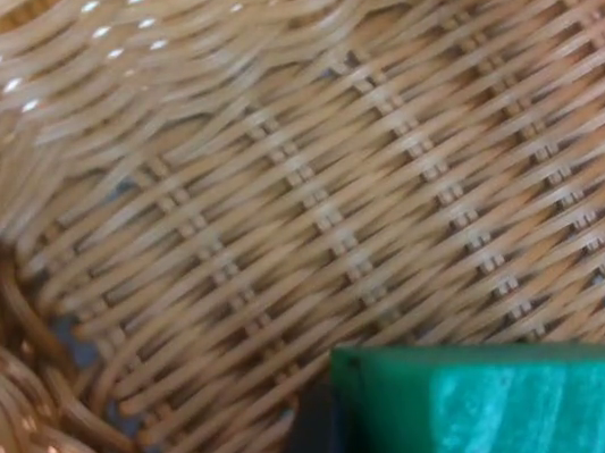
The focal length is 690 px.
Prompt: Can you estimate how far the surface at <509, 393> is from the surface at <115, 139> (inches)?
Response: 3.1 inches.

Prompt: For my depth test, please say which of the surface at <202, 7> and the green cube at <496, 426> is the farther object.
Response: The surface at <202, 7>.

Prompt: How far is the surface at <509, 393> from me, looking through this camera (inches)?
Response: 3.2 inches.

